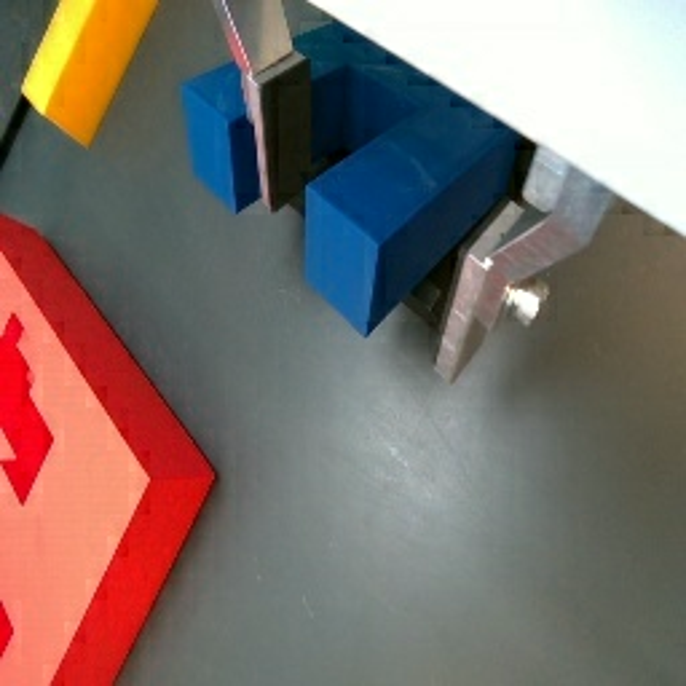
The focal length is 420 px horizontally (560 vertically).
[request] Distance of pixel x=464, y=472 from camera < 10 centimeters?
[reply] No.
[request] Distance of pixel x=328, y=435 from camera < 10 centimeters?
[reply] No.
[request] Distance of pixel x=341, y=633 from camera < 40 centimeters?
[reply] Yes.
